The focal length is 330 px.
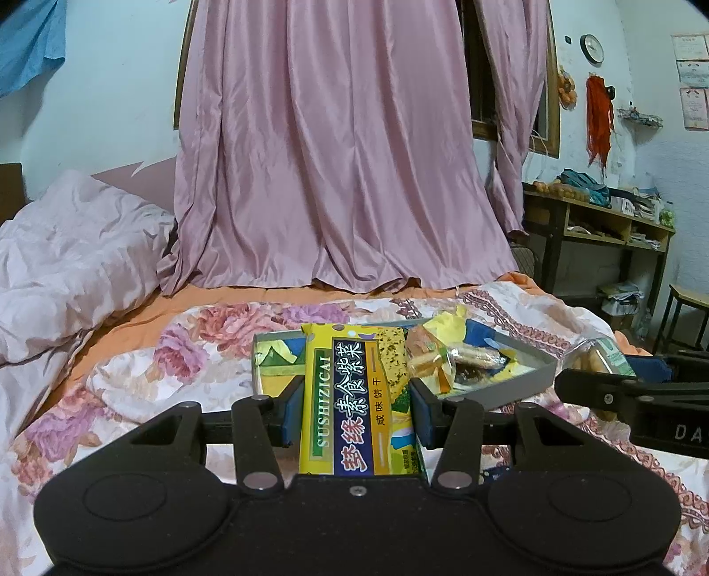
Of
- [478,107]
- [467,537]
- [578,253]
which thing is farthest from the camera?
[578,253]

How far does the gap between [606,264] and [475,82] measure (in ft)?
4.446

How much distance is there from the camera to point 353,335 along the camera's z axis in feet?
0.530

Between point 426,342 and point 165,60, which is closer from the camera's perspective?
point 426,342

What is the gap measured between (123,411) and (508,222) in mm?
1246

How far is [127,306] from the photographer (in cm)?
62.4

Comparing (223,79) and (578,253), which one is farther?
(578,253)

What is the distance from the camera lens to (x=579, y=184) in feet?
3.923

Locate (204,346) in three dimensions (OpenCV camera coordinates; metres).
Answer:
(-0.255, 0.068, 0.505)

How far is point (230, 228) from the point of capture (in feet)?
3.122

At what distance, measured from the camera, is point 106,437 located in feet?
0.981

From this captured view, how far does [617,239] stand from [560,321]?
1.176 m

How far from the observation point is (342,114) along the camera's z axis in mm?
893

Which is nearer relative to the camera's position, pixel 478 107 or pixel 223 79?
pixel 223 79

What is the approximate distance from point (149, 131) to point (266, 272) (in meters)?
0.840

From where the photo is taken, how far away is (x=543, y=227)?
3.879ft

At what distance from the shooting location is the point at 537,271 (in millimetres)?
1162

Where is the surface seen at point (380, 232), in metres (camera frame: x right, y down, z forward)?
(0.067, -0.219, 0.974)

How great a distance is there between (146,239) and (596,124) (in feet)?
7.046

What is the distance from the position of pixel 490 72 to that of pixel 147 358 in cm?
161.2

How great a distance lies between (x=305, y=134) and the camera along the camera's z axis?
86.6 cm

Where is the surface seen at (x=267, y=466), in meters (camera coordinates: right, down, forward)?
(-0.020, 0.035, 0.064)

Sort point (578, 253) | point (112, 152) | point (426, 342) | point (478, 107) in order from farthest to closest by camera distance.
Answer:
point (578, 253), point (478, 107), point (112, 152), point (426, 342)
